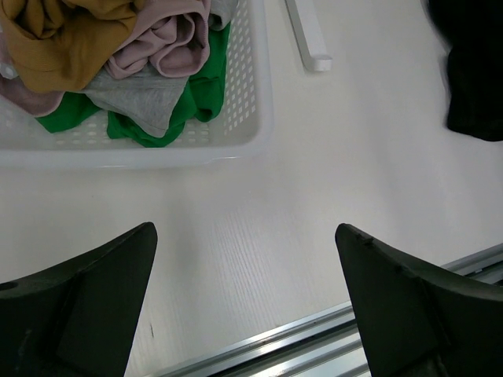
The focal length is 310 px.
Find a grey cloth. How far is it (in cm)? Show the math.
Position in the image: (145, 96)
Edges: (96, 76), (173, 108)
Apparent size = √((173 - 96)² + (108 - 76)²) = 83 px
True size ≈ 7.5 cm
Distance = focal length × true size / apparent size = 310 × 7.5 / 83 = 28.0 cm
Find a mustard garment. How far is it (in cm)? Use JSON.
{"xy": [61, 41], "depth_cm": 25.7}
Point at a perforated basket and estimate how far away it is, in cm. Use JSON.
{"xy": [238, 133], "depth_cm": 31.7}
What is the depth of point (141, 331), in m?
0.325
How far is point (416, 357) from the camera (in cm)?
8.1
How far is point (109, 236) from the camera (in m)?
0.332
